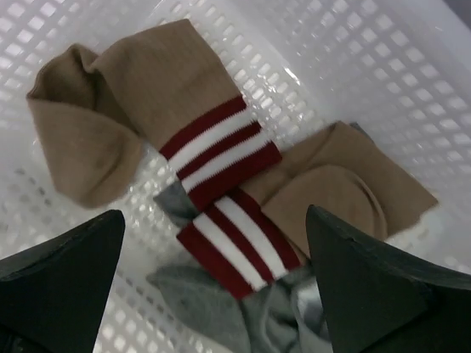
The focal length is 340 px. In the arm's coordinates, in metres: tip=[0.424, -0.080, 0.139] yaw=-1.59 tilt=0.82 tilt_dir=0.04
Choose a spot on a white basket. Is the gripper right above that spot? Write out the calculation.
White basket: pixel (321, 45)
Where the gripper would land: (226, 194)
Gap right in the image ≈ 0.060 m
Gap up in the image ≈ 0.094 m
Image right, in the arm's axes = (cos(yaw), sin(yaw)) = (cos(-1.59), sin(-1.59)) = (-0.019, -1.000)
Image up, in the arm's axes = (-sin(yaw), cos(yaw)) = (1.000, -0.019)
Move = gap right · image right + gap up · image up = 0.060 · (-0.019, -1.000) + 0.094 · (1.000, -0.019) = (0.093, -0.062) m
Target = tip + move = (0.424, -0.080) + (0.093, -0.062) = (0.517, -0.142) m
Distance to move = √(0.093² + (-0.062)²) = 0.112 m
Lined up (within 0.02 m)? 0.112 ≥ 0.02, so no
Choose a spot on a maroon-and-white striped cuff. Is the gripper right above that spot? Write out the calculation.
Maroon-and-white striped cuff: pixel (223, 148)
Where the gripper would land: (226, 194)
Gap right in the image ≈ -0.003 m
Gap up in the image ≈ 0.032 m
Image right, in the arm's axes = (cos(yaw), sin(yaw)) = (cos(-1.59), sin(-1.59)) = (-0.019, -1.000)
Image up, in the arm's axes = (-sin(yaw), cos(yaw)) = (1.000, -0.019)
Move = gap right · image right + gap up · image up = -0.003 · (-0.019, -1.000) + 0.032 · (1.000, -0.019) = (0.032, 0.002) m
Target = tip + move = (0.424, -0.080) + (0.032, 0.002) = (0.456, -0.078) m
Distance to move = √(0.032² + 0.002²) = 0.032 m
Lined up (within 0.02 m)? 0.032 ≥ 0.02, so no
